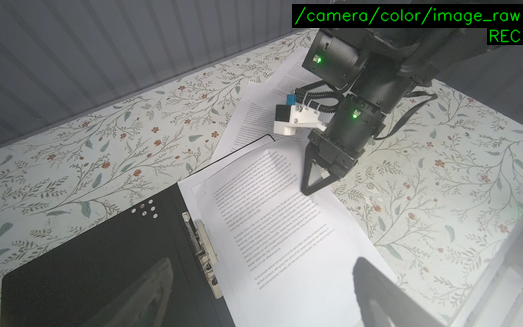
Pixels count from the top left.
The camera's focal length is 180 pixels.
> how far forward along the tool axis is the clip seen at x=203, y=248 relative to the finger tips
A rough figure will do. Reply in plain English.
I'd say 5 in.
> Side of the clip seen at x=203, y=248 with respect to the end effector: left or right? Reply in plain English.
Left.
